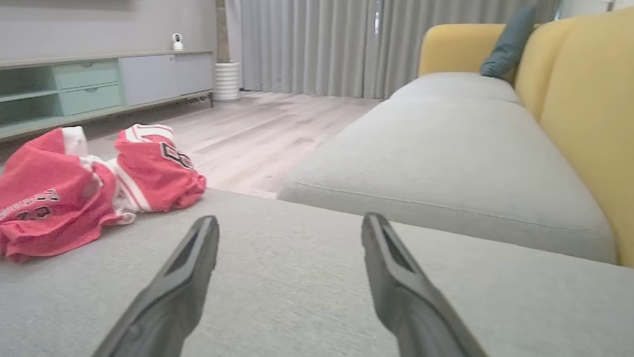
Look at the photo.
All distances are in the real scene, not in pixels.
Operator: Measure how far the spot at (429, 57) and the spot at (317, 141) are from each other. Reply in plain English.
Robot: Going straight from the spot at (429, 57) to the spot at (317, 141) covers 45.8 in.
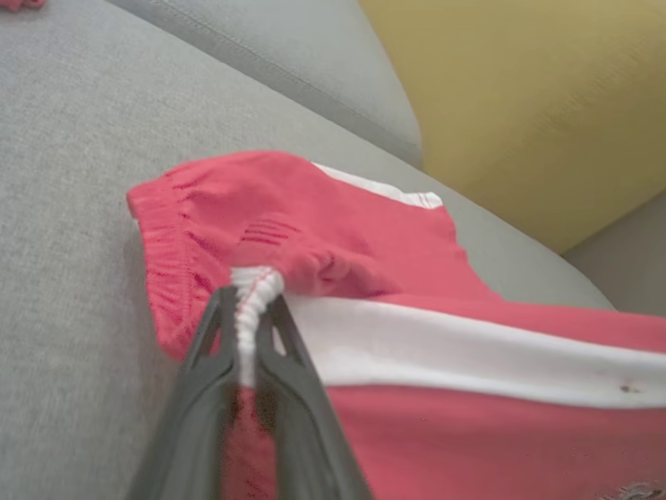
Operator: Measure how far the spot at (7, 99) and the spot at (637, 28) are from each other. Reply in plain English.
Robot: Going straight from the spot at (7, 99) to the spot at (637, 28) covers 29.1 in.
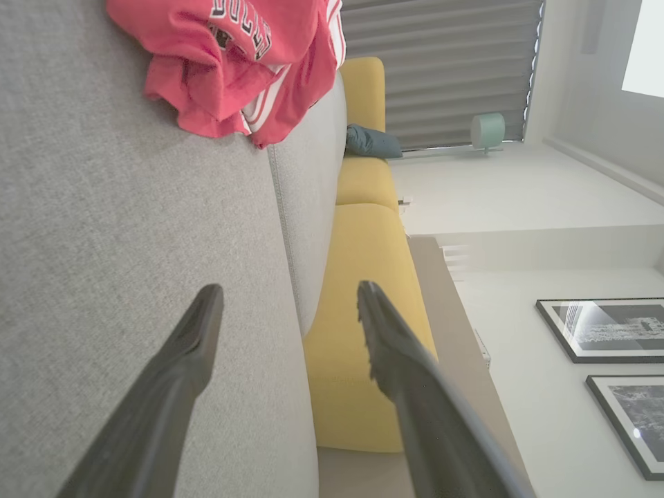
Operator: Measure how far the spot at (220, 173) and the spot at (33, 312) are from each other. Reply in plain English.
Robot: Going straight from the spot at (220, 173) to the spot at (33, 312) covers 6.6 in.
